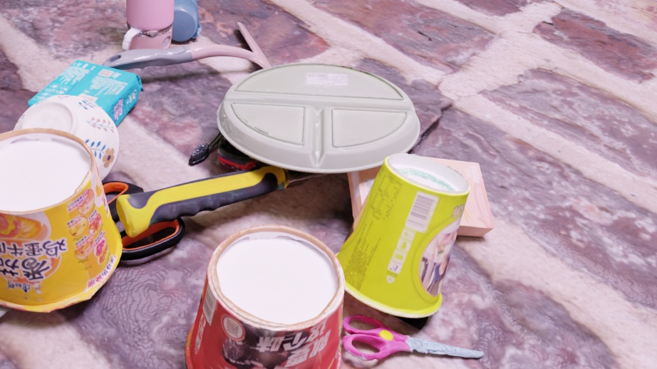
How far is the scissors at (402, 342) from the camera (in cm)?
59.3
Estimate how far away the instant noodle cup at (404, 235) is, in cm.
60.9
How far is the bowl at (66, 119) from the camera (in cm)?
68.3
